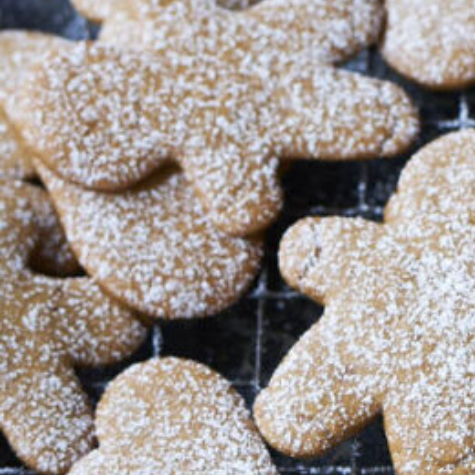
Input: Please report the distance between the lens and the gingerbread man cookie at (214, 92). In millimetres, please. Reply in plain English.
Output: I'd say 586 mm.
